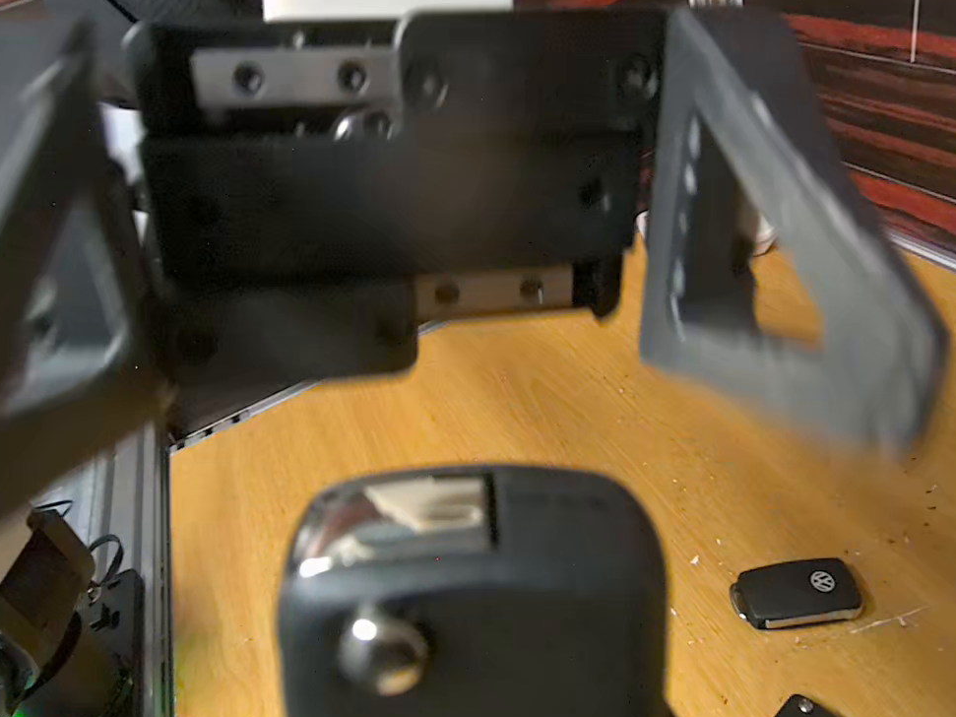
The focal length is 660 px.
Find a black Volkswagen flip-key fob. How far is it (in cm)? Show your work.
Location: (795, 592)
Opposite edges: (732, 602), (857, 584)
Apparent size = sqrt((857 - 732)^2 + (602 - 584)^2) = 126 px
Physical size ≈ 7.0 cm
Depth = focal length * physical size / apparent size = 660 * 7.0 / 126 = 36.7 cm
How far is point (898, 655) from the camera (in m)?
0.362
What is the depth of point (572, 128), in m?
0.136
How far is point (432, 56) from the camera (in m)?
0.125
